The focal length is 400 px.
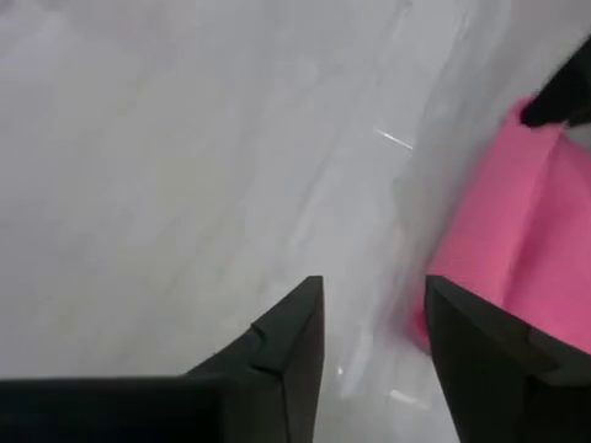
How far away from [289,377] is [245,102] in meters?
0.146

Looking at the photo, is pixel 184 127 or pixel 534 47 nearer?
pixel 184 127

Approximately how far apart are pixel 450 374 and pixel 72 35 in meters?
0.198

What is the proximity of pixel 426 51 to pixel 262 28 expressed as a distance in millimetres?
93

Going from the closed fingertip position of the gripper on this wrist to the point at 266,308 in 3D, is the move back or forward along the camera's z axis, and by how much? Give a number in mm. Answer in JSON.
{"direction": "forward", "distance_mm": 46}

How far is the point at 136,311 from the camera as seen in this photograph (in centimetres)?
14.4

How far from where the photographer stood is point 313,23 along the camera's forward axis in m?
0.212

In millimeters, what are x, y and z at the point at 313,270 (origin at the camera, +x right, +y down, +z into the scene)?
(8, 20, 162)

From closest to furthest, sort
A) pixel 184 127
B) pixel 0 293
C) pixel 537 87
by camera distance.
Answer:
pixel 0 293
pixel 184 127
pixel 537 87

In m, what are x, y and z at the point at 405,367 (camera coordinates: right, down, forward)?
(0.044, 0.058, 0.153)

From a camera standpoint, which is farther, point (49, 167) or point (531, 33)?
point (531, 33)

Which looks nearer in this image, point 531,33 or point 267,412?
point 267,412

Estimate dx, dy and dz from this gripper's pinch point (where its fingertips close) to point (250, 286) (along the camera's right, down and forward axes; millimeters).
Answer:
(-39, 6, 48)

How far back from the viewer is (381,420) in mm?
144

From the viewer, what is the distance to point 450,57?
22.3 cm

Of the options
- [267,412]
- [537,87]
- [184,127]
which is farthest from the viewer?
[537,87]

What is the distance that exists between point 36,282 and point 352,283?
0.370ft

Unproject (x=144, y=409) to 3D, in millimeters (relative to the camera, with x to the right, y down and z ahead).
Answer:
(-13, 16, 36)

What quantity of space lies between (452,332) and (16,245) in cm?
14.5

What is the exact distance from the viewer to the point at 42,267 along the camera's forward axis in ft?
0.475

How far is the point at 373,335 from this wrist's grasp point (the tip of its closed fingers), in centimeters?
5.6

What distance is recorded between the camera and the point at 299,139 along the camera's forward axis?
7.25 inches

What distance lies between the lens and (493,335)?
0.224 feet

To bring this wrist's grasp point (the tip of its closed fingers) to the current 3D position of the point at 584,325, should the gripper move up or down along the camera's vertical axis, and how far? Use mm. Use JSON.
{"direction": "down", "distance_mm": 28}

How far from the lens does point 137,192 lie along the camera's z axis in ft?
0.529

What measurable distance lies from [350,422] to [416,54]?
19.1 cm

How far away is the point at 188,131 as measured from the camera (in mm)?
175
